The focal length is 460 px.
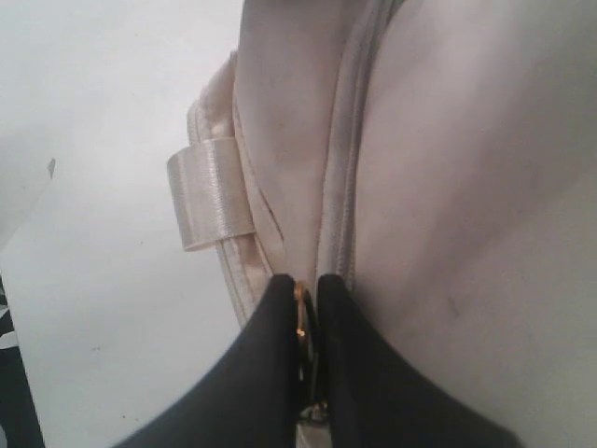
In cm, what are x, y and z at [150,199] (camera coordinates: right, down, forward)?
(-10.2, -0.5, 32.0)

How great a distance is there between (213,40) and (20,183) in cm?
17.4

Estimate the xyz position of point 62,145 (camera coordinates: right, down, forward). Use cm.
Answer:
(-17.0, -4.4, 33.5)

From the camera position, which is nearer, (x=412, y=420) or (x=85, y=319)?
(x=412, y=420)

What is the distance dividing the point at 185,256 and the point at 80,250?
0.075 m

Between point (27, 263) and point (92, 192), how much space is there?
68 millimetres

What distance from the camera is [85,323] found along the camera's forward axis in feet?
1.038

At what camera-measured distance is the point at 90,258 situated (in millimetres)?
320

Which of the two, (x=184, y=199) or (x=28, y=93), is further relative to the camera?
(x=28, y=93)

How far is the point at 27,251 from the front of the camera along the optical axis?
0.328 metres

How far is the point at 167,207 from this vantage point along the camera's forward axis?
320 mm

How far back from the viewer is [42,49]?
35.3 centimetres

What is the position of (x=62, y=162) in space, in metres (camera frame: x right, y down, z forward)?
(-0.169, -0.031, 0.333)

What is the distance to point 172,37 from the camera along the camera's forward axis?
13.02 inches

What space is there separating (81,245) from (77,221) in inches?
0.68

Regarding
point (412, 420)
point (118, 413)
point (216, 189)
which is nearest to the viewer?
point (412, 420)

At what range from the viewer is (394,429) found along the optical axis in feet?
0.205

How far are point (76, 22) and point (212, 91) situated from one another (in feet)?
0.816

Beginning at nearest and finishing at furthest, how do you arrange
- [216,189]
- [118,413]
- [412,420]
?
[412,420] → [216,189] → [118,413]

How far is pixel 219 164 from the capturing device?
162mm

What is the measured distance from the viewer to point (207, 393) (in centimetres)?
7.2

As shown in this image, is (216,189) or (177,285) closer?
(216,189)

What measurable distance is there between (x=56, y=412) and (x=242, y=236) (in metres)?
0.241
